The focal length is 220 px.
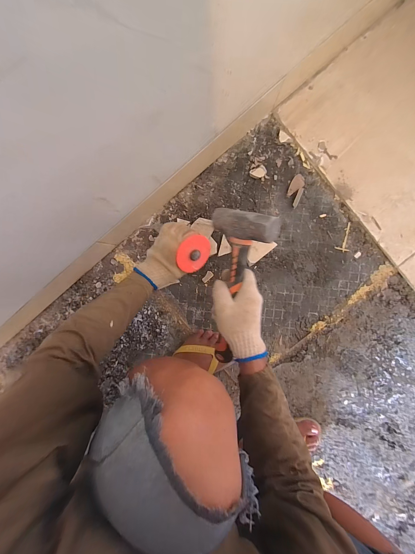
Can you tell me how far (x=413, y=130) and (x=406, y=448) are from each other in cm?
82.2

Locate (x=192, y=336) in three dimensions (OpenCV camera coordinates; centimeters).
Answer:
(-3.9, 15.5, 58.6)

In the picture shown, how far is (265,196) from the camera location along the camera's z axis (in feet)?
1.853

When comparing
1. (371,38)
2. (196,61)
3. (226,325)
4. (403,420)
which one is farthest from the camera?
(403,420)

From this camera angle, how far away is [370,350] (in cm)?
58.8

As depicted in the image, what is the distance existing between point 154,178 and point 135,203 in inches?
2.50

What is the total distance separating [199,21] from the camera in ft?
0.731

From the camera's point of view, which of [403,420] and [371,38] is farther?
[403,420]

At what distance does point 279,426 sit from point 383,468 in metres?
0.555

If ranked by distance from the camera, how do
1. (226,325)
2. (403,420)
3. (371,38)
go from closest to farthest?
(226,325)
(371,38)
(403,420)

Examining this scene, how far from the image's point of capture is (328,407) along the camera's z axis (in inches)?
23.53

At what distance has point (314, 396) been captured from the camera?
0.596 metres

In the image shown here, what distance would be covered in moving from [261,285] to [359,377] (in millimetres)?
361

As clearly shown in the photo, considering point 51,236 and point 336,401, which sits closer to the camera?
point 51,236

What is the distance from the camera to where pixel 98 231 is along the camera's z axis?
435 millimetres

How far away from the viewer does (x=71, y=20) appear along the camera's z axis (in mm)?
155

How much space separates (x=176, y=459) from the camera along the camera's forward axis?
0.152m

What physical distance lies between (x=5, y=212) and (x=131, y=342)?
418 millimetres

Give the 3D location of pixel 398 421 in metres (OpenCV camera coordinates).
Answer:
(0.513, 0.389, 0.598)

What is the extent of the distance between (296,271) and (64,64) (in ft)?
1.799

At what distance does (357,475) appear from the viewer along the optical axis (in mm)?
608

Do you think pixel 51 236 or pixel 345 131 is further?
pixel 345 131

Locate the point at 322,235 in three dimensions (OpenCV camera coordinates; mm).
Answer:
(294, -105, 570)
